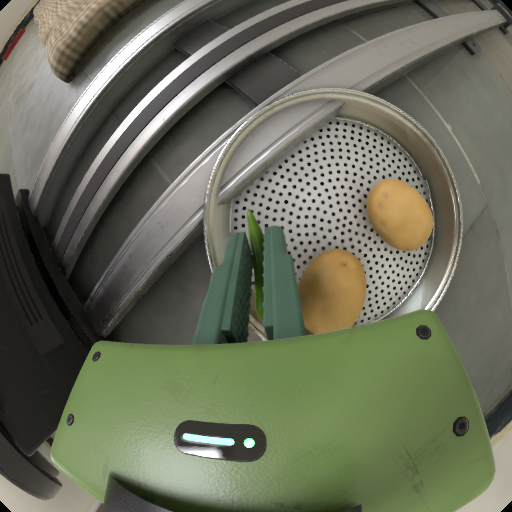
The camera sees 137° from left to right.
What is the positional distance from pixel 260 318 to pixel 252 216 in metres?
0.064

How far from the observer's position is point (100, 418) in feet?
0.109

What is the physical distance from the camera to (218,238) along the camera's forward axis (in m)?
0.170

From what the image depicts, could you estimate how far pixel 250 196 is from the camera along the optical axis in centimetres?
18.3

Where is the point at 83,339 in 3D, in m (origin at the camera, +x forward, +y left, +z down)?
(0.201, 0.227, 0.110)

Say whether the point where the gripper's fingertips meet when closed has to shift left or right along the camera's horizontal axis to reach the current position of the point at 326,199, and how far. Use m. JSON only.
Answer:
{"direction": "right", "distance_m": 0.059}

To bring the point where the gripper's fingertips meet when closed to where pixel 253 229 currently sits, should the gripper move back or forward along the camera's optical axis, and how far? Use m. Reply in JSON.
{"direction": "back", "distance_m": 0.018}

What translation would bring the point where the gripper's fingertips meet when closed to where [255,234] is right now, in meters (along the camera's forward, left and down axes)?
(-0.018, 0.002, 0.004)

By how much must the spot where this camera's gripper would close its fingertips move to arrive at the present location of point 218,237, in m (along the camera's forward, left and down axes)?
(0.025, 0.032, 0.002)

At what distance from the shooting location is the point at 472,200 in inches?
6.33

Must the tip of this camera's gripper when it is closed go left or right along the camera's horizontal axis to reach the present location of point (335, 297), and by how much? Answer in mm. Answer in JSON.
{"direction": "right", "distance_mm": 53}

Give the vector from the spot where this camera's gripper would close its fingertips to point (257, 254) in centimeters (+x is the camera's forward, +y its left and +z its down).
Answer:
(-1.7, 0.1, 1.6)

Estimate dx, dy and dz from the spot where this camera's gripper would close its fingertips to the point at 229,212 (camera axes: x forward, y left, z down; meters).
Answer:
(0.039, 0.025, -0.021)

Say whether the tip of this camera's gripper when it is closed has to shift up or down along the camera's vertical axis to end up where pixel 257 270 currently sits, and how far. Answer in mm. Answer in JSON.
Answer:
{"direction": "down", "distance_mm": 26}

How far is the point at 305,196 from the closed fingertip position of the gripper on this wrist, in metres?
0.062

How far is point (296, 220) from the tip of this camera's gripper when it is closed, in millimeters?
51

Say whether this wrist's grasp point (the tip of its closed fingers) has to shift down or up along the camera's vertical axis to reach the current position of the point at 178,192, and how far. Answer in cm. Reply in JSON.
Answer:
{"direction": "up", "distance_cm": 3.6}

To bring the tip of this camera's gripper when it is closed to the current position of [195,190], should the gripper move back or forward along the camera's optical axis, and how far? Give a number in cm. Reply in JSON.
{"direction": "forward", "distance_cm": 1.8}
